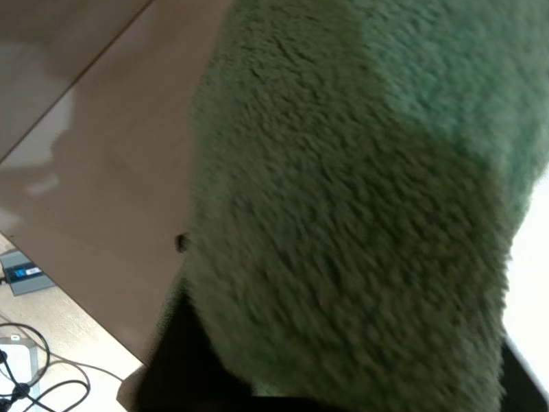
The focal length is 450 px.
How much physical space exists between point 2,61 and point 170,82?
0.222 feet

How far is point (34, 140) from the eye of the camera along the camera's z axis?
201 millimetres

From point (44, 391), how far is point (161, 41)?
1.08 meters

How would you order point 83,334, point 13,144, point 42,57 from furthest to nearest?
1. point 83,334
2. point 13,144
3. point 42,57

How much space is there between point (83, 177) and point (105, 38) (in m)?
0.06

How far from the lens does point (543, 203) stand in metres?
0.21

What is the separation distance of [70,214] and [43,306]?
2.953 ft

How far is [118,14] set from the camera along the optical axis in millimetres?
180

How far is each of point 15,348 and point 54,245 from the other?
0.97 metres

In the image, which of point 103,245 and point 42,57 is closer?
point 42,57

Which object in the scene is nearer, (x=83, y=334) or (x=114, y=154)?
(x=114, y=154)

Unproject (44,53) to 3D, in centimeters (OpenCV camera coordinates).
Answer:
(-8.4, -5.6, 16.1)

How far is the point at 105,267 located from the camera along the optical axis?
21.2 centimetres

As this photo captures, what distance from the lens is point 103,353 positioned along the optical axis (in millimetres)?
998

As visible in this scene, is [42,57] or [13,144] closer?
[42,57]

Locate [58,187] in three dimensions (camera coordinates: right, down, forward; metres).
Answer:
(-0.100, -0.009, 0.204)

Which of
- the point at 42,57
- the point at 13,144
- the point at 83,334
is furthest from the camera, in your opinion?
the point at 83,334

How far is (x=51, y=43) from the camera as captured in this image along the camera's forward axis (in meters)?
0.16

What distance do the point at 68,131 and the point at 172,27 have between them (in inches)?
2.61

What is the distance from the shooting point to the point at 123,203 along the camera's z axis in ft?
0.68

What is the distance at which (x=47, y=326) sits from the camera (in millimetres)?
985

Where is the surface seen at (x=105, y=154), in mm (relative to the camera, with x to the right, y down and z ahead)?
(-77, -23, 202)

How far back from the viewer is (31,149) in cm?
20.1
